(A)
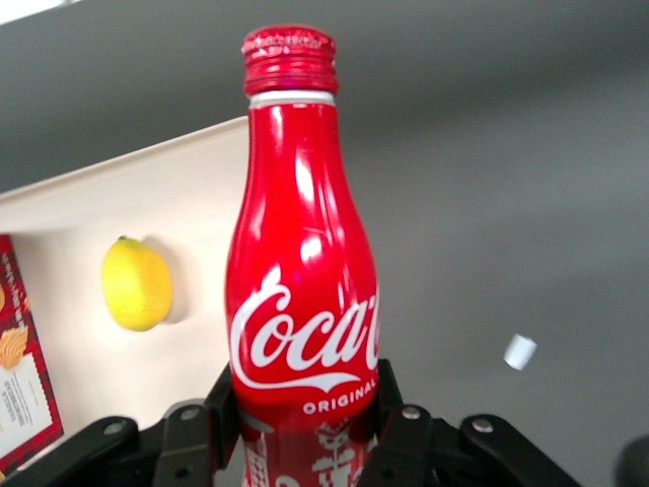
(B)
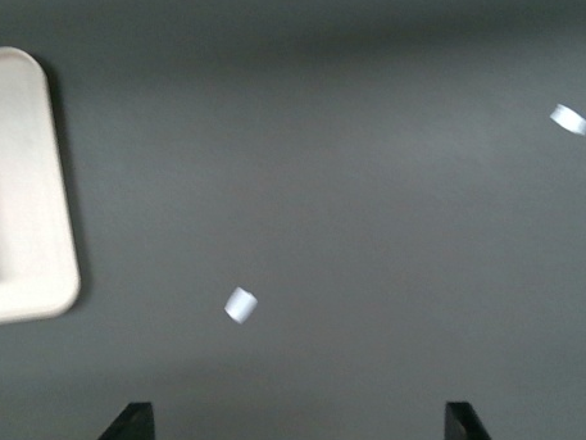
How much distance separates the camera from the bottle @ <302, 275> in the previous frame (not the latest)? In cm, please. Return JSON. {"value_cm": 10.2}
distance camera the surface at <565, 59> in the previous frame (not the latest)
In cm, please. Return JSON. {"value_cm": 35.2}
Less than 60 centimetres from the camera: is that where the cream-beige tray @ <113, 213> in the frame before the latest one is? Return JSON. {"value": true}
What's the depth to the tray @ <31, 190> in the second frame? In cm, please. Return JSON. {"value_cm": 52.3}
